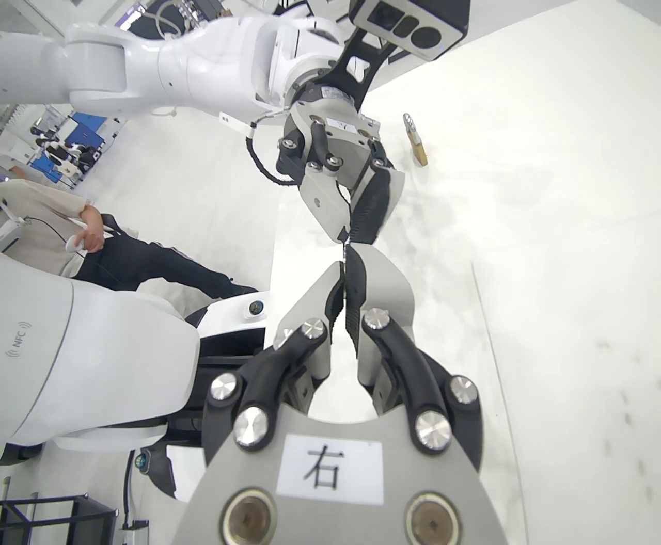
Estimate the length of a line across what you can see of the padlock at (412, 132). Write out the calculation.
Actual span ≈ 7.1 cm
Endpoints: (406, 113), (423, 166)
Span in pixels = √((423 − 406)² + (166 − 113)²) = 56 px
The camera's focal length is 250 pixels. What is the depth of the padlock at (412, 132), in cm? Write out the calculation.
Depth = focal length × actual span / span in pixels = 250 × 7.1 / 56 = 31.7 cm
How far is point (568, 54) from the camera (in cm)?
28.0
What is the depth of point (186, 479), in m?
0.595
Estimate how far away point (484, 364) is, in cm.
19.8
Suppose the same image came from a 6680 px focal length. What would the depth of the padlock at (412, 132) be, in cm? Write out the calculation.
Depth = focal length × actual span / span in pixels = 6680 × 7.1 / 56 = 846.9 cm
